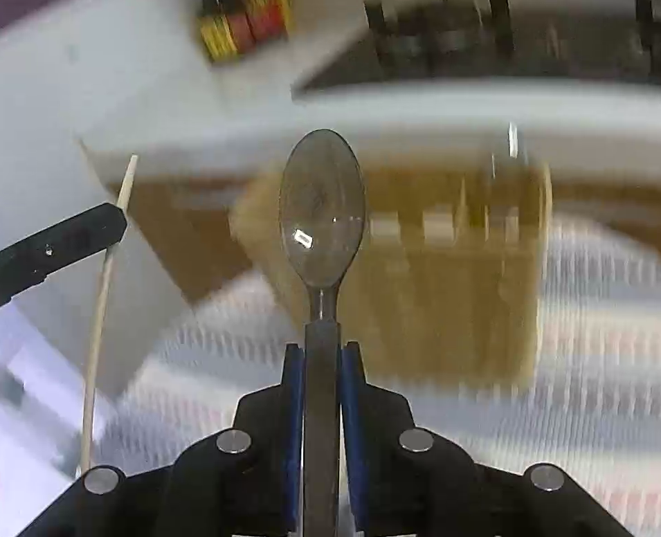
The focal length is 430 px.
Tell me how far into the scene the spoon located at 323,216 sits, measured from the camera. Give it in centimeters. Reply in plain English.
Along the camera's viewing axis, the spoon located at 323,216 is 13.1 centimeters out.
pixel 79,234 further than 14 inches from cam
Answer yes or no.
no
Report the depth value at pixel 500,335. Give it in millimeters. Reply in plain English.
The estimated depth of pixel 500,335 from the camera is 237 millimeters.
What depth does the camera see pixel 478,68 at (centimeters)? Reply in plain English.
Pixel 478,68 is at a depth of 41.9 centimeters.
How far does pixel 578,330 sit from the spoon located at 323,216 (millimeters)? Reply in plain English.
The direct distance between the spoon located at 323,216 and pixel 578,330 works out to 259 millimeters.
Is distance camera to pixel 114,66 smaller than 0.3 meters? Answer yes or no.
no
